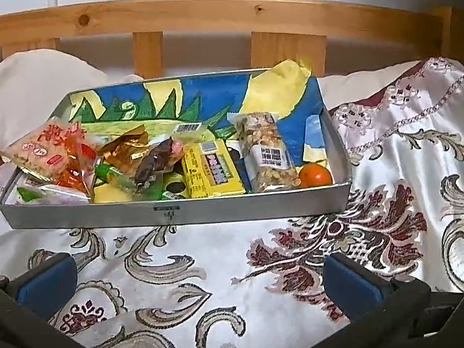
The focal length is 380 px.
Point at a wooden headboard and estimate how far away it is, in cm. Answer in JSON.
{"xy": [196, 17], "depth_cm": 55.3}
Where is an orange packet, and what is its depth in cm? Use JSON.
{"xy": [48, 150], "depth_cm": 40.4}
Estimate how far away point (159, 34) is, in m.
0.575
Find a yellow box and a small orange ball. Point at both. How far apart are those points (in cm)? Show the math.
Yellow box: pixel (214, 170), depth ≈ 37.1 cm
Small orange ball: pixel (316, 176), depth ≈ 33.4 cm
Offset in the image plane ≈ 9.1 cm
Depth offset = 37.1 − 33.4 = 3.7 cm
Distance = √(offset in the image plane² + depth offset²) = √(9.1² + 3.7²) = 9.8 cm
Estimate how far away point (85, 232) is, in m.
0.356
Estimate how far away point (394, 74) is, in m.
0.447
